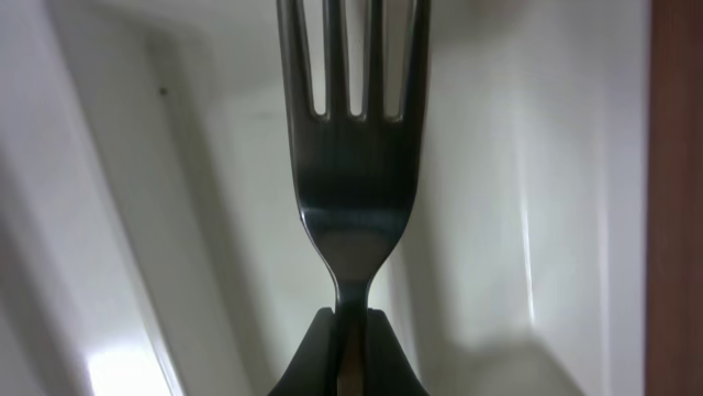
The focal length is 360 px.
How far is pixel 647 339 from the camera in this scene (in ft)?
0.779

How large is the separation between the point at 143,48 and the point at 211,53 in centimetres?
3.1

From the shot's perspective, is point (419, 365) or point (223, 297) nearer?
point (223, 297)

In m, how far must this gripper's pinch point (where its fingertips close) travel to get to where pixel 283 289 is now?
0.110

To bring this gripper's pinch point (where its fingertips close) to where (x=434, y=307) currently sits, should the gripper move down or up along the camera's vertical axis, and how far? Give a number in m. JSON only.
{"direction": "down", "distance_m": 0.031}

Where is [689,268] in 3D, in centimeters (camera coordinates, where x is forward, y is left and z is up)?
(23.0, -22.2, -4.7)

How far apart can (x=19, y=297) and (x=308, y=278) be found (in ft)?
0.474

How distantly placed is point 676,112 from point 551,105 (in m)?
0.093

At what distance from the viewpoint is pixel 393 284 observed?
20.4 cm

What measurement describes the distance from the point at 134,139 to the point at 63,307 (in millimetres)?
96

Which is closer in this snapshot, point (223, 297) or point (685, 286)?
point (223, 297)

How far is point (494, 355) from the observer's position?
223 millimetres

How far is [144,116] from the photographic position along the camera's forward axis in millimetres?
171

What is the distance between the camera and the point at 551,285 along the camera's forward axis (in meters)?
0.206

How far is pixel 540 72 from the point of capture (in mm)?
179

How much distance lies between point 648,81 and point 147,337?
314 millimetres

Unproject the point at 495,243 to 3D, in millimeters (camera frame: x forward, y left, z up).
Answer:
(209, -87, -28)

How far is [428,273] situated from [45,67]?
8.51 inches

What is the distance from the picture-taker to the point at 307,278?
0.650 feet

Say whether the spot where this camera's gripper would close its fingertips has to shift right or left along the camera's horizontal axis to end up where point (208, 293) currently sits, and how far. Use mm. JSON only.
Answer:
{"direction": "left", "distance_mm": 75}

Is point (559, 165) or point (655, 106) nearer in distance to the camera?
point (559, 165)

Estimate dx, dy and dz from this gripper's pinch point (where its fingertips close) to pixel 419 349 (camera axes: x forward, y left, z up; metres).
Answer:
(0.120, -0.043, -0.057)

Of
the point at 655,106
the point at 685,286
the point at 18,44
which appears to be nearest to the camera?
the point at 18,44

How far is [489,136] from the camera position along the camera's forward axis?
197 millimetres

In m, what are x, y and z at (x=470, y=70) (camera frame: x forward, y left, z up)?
(0.188, -0.065, 0.067)

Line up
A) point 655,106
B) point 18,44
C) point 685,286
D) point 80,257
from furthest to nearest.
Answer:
point 685,286 > point 655,106 > point 80,257 > point 18,44

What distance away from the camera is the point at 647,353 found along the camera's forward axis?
240 mm
